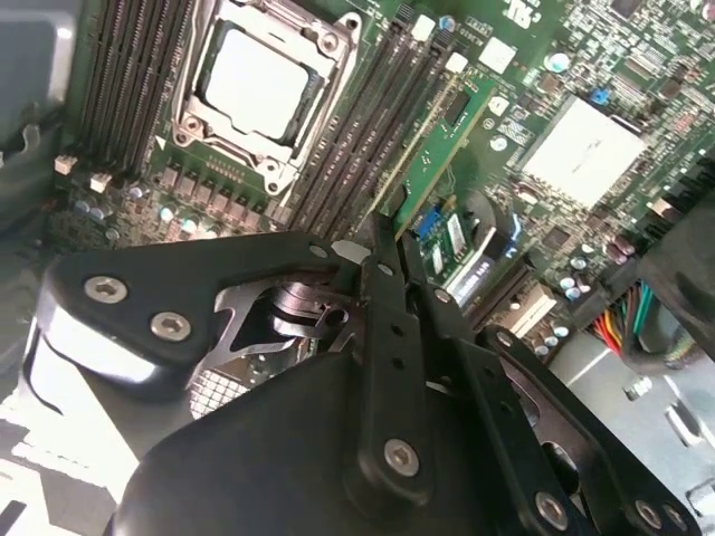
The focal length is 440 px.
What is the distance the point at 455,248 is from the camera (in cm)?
19.9

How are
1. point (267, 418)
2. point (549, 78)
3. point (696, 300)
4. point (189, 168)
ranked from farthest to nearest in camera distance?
point (189, 168) → point (549, 78) → point (696, 300) → point (267, 418)

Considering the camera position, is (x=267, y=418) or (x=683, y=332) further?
(x=683, y=332)

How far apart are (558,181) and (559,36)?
6.8 cm

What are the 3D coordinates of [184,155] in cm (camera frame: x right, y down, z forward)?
(-9.6, -6.1, 24.7)

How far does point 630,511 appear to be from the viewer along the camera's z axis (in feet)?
0.264

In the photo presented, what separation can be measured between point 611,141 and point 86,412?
0.236m

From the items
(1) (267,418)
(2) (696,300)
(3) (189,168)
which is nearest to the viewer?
(1) (267,418)

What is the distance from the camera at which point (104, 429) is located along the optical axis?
69 millimetres

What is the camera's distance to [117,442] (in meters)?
0.067

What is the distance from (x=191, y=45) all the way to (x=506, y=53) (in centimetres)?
15.2

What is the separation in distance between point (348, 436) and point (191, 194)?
0.720ft

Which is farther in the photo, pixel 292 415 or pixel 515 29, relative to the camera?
pixel 515 29

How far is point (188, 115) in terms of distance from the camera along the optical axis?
230mm

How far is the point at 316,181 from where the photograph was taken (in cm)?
24.4

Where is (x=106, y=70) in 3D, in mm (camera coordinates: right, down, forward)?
(-129, -100, 226)

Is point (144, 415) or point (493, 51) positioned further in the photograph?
point (493, 51)

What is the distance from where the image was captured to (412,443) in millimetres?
69

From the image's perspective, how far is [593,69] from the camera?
208mm

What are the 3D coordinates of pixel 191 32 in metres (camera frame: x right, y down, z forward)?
(-0.079, -0.112, 0.212)

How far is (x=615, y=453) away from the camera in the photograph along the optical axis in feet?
0.310

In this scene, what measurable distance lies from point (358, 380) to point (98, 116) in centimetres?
23.4

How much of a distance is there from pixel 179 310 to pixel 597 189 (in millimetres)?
218
